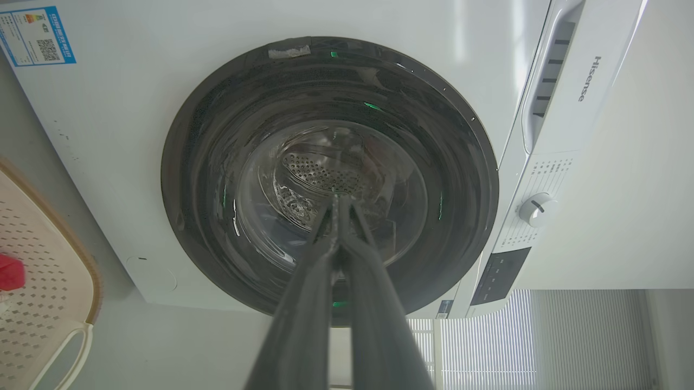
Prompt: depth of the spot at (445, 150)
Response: 35.2 centimetres

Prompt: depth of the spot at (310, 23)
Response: 31.0 centimetres

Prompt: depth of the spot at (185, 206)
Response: 40.8 centimetres

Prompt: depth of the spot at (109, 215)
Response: 49.3 centimetres

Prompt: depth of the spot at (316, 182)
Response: 47.1 centimetres

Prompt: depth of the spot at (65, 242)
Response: 34.6 centimetres

